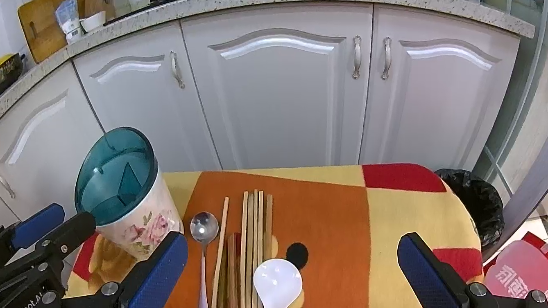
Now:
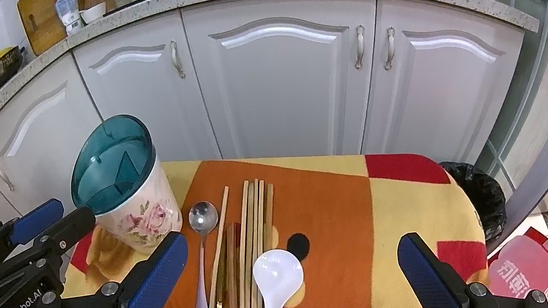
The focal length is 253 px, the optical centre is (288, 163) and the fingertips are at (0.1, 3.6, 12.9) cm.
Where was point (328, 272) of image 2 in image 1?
[326, 280]
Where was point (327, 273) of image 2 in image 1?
[325, 281]
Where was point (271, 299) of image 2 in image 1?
[271, 307]
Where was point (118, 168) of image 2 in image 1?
[121, 179]
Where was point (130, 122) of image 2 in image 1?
[132, 134]
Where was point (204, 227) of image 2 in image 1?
[205, 237]
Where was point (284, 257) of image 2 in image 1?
[283, 266]
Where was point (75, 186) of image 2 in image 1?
[78, 196]
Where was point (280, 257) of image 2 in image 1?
[280, 266]
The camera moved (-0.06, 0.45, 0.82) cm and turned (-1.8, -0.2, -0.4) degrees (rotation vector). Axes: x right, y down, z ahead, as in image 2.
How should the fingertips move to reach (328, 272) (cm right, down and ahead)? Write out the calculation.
In image 1: (326, 280)
Lens distortion: small
Without the rotation = (326, 280) rotated by (1.8, 0.2, 0.4) degrees = (326, 271)
Shift in x = 326 - 328 = -2 px, too small to triangulate
Depth ~ 25.7 cm
Right of the camera ~ 4.4 cm
Down from the camera ~ 11.9 cm
Offset = (right, down, depth) - fingertips = (4.4, 11.9, 25.7) - (0.1, 3.6, 12.9) = (4.3, 8.3, 12.8) cm
Between the fingers? no
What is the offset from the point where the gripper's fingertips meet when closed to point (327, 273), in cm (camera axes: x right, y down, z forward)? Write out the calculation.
In image 1: (325, 281)
Lens distortion: small
Without the rotation = (325, 281) rotated by (1.8, 0.2, 0.4) degrees = (325, 272)
Shift in x = 325 - 327 = -2 px, too small to triangulate
Depth ~ 25.6 cm
Right of the camera ~ 4.2 cm
Down from the camera ~ 12.0 cm
Offset = (right, down, depth) - fingertips = (4.2, 12.0, 25.6) - (0.1, 3.6, 12.9) = (4.1, 8.4, 12.7) cm
Between the fingers? no
